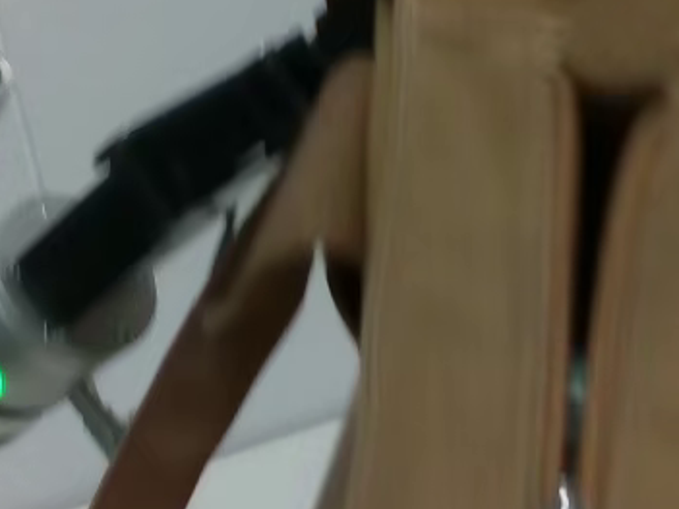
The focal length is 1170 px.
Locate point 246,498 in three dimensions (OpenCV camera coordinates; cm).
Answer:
(-5.8, 15.2, 74.0)

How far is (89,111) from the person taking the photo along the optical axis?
2.577 feet

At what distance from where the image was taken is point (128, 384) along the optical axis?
0.797 meters

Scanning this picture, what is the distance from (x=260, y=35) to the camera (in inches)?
32.25

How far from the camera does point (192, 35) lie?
803 mm

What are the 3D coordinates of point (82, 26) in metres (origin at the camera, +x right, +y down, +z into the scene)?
(-0.173, -0.154, 0.777)

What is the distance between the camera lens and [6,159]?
770 mm

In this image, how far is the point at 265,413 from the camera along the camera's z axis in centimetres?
85.4

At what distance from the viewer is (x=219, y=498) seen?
752 mm

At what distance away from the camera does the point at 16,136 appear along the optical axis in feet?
2.530

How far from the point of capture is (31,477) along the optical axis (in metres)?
0.797
